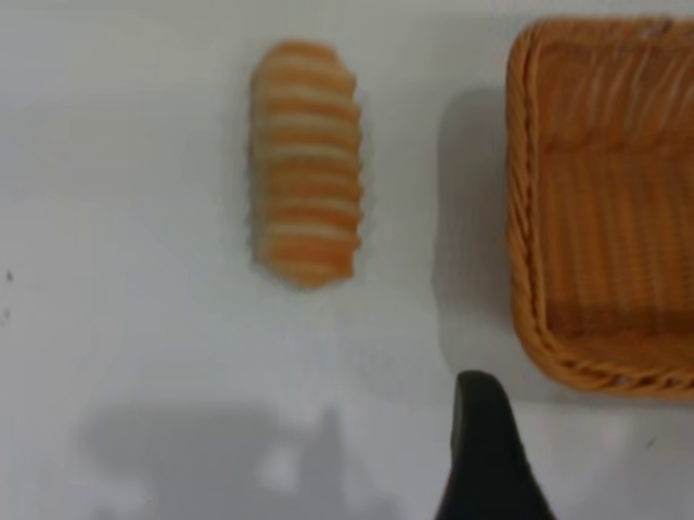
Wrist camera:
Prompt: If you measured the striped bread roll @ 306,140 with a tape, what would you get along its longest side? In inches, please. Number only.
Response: 5.6

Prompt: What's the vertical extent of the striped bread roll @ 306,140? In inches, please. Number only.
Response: 1.6

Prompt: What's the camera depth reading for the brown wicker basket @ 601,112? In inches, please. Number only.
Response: 16.3

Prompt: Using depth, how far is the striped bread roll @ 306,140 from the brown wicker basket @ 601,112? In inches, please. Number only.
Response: 7.4

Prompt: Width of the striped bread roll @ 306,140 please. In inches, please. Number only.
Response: 2.3

